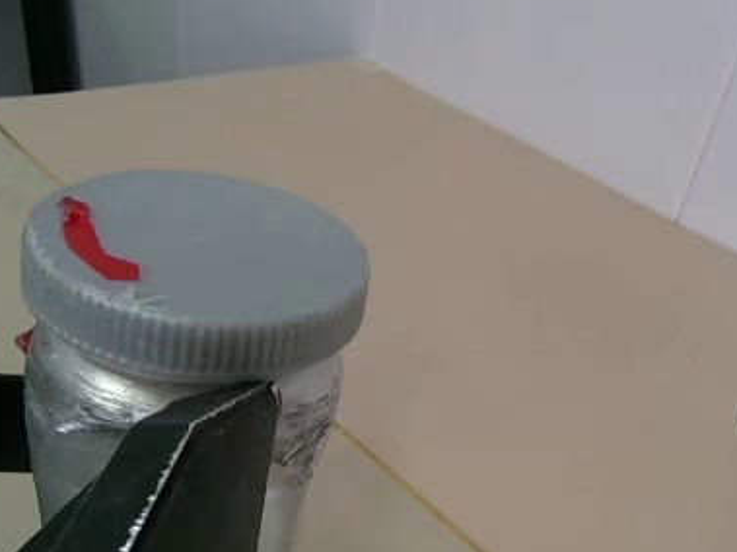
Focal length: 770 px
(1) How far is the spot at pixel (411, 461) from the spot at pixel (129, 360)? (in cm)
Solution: 28.3 cm
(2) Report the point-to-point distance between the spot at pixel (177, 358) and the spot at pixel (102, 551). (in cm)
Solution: 3.7 cm
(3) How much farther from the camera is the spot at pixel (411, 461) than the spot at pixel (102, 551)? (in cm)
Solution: 30.3 cm
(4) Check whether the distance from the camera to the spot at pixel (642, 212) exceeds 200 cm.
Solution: no
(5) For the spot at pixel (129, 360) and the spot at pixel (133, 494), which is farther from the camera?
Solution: the spot at pixel (129, 360)
